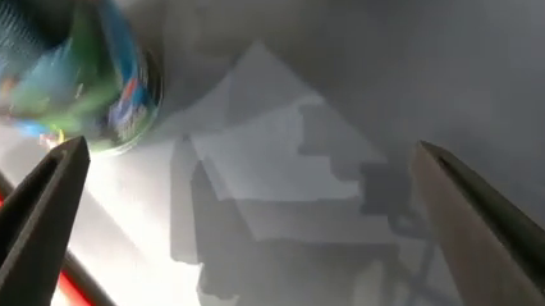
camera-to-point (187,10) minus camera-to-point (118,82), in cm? 8.5 cm
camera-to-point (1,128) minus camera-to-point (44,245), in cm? 12.3 cm
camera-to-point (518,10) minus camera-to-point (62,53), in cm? 13.6 cm
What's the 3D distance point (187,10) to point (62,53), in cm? 13.7 cm
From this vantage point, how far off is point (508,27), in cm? 23.9 cm
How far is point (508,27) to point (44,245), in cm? 24.8 cm
